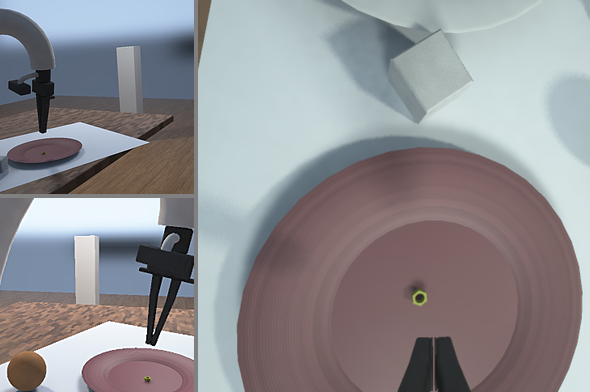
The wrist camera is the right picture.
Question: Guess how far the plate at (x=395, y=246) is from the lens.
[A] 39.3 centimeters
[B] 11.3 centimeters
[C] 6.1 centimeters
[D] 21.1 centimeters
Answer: D

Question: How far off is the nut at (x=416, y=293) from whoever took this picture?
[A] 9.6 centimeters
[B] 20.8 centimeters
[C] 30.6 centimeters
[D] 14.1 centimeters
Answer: B

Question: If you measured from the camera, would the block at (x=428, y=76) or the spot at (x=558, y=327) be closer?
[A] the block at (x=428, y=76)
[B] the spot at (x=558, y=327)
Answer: A

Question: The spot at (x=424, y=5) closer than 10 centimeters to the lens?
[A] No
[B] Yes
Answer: A

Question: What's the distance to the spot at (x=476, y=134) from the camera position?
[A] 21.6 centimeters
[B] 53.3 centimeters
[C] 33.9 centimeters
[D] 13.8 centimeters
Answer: A

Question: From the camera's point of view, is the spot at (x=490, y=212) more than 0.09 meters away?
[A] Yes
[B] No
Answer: A

